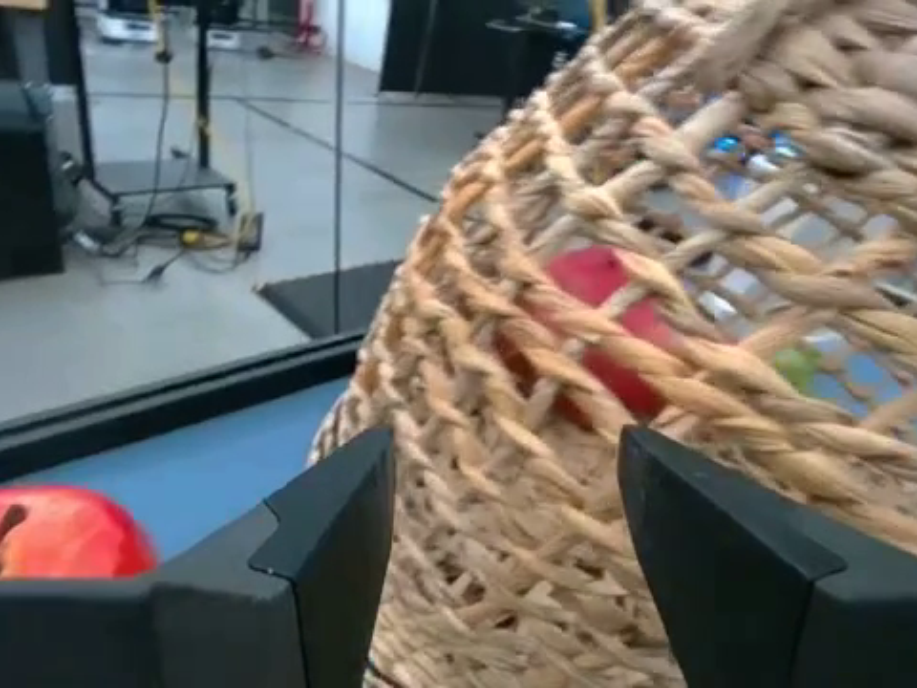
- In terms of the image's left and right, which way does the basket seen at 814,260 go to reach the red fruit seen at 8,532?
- left
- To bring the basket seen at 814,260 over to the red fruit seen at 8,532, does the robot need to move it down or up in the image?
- down
